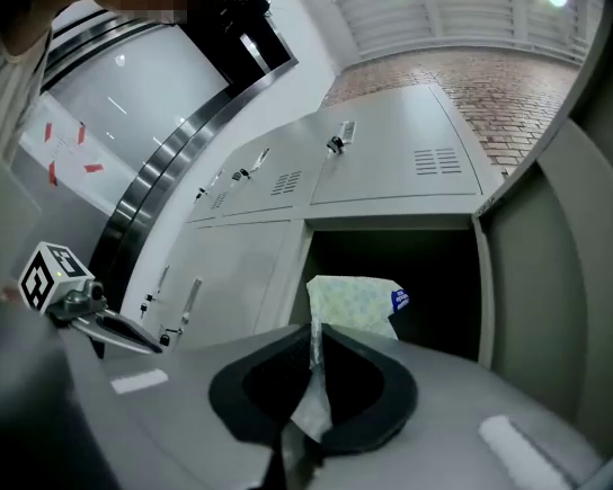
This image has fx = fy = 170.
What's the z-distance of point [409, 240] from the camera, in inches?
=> About 9.1 in.
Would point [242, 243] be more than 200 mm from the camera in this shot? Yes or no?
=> yes
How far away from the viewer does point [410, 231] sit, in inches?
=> 8.2 in from the camera.
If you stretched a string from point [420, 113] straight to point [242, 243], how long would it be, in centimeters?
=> Roughly 47.1 cm.
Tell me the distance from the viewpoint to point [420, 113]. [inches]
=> Around 10.2 in.
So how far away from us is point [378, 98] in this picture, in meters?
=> I'd say 0.363 m.
